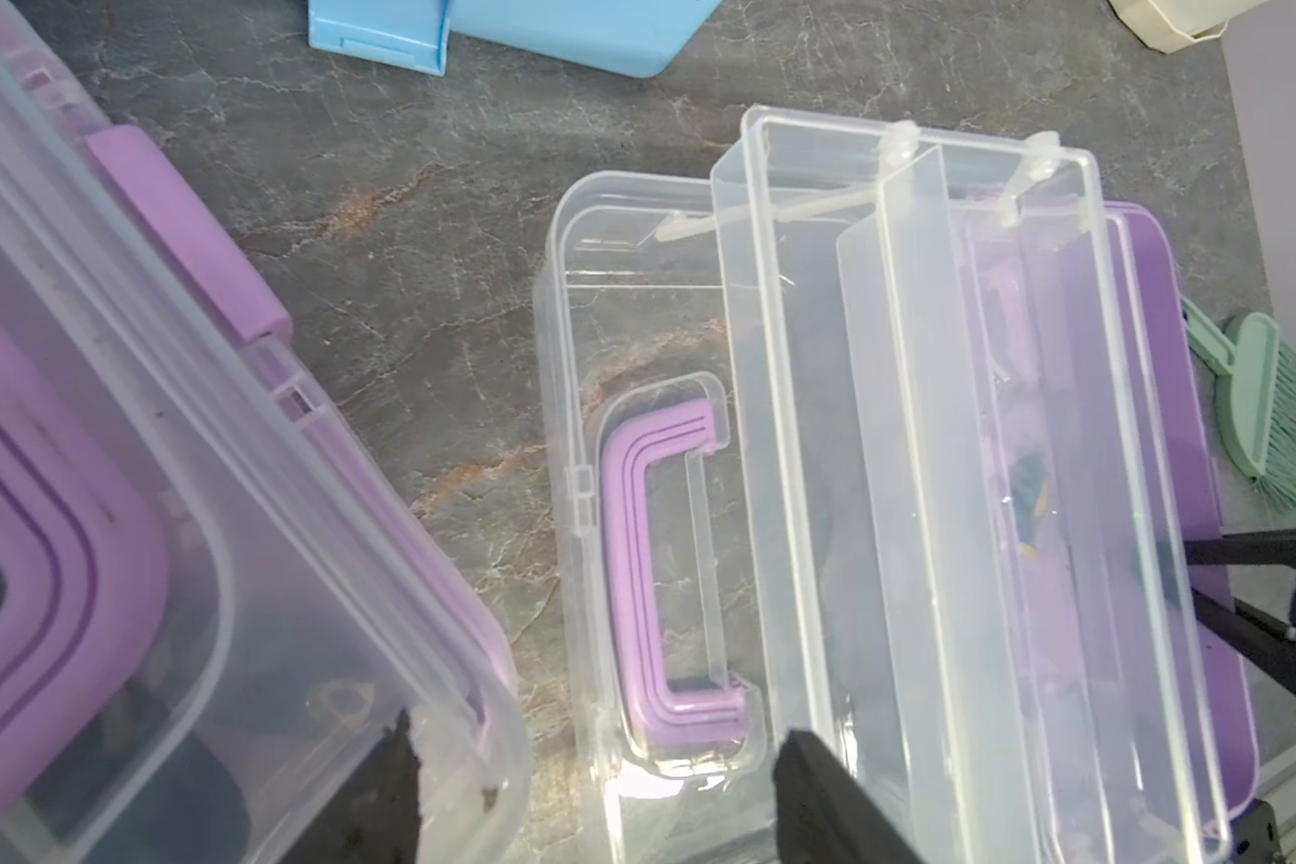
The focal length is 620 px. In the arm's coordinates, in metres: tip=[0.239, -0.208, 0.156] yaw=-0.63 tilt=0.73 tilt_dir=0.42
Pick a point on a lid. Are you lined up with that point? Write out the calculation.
Lid: at (75, 594)
Spot straight below the gripper: (533, 728)
Offset right in the picture ~ -0.071 m
Offset up in the picture ~ 0.026 m
Picture right, in the arm's axes = (cos(yaw), sin(yaw)) = (cos(-0.63), sin(-0.63)) = (0.808, -0.589)
Picture up, in the arm's axes = (-sin(yaw), cos(yaw)) = (0.589, 0.808)
Move = offset right * picture right + offset up * picture up = -0.071 * (0.808, -0.589) + 0.026 * (0.589, 0.808) = (-0.042, 0.063) m
Target = tip + move = (0.239, -0.208) + (-0.042, 0.063) = (0.197, -0.145) m
Length of the move = sqrt((-0.042)**2 + 0.063**2) = 0.076 m
Lined up (within 0.02 m)? 0.076 >= 0.02, so no
